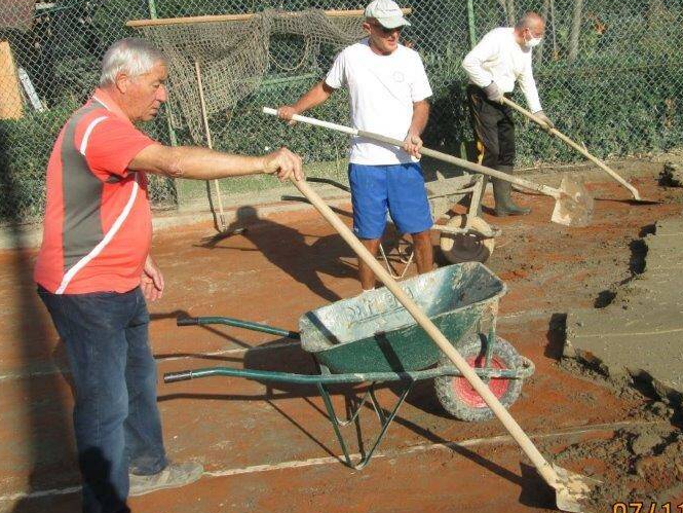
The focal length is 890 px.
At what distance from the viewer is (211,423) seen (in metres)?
4.77

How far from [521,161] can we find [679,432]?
20.6ft

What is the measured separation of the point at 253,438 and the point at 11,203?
6.45 metres

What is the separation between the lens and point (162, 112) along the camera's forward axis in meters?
9.49

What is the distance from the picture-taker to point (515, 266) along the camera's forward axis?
21.9 feet

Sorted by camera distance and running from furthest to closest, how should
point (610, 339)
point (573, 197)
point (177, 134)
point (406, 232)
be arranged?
point (177, 134) > point (573, 197) > point (406, 232) > point (610, 339)

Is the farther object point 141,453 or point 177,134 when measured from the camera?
point 177,134

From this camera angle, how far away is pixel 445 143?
974 centimetres

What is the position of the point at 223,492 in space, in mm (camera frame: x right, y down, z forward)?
(-517, 1041, 4015)

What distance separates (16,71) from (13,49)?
25 cm

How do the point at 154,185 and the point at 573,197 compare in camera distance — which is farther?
the point at 154,185

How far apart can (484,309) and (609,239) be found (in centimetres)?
336

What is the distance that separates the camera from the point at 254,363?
5452 mm

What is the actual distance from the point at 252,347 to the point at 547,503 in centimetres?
258

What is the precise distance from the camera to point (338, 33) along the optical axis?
29.3 ft

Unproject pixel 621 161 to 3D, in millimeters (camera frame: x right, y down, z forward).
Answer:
(3071, -1034, 9556)

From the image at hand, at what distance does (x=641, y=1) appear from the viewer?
10.1 meters

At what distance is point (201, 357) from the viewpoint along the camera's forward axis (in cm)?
569

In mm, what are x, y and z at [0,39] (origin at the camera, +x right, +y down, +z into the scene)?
(-3922, -2505, 10539)

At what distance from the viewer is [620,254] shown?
21.5 ft

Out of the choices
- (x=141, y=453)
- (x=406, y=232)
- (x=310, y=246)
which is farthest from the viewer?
(x=310, y=246)

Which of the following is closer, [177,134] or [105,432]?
[105,432]

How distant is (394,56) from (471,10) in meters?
4.00
